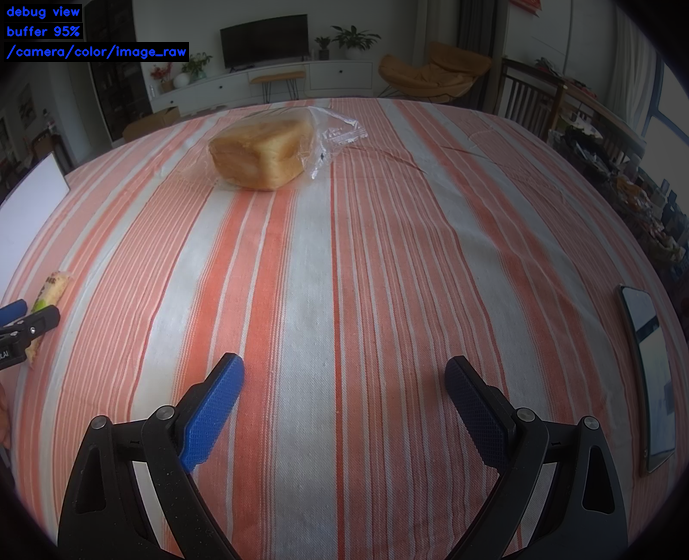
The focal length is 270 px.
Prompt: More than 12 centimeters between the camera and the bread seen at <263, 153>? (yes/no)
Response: Yes.

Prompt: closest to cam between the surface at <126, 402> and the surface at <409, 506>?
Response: surface at <409, 506>

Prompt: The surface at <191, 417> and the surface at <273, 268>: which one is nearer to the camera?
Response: surface at <191, 417>

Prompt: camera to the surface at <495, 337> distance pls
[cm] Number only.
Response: 12.0

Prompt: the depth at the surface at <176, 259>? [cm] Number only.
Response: 15.7

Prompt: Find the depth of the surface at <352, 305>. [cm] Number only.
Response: 13.4

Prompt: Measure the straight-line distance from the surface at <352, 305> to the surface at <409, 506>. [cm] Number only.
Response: 9.9

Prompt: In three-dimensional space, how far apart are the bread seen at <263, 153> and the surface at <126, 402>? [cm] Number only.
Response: 18.4

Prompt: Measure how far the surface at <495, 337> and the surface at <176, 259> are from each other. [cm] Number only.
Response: 20.2

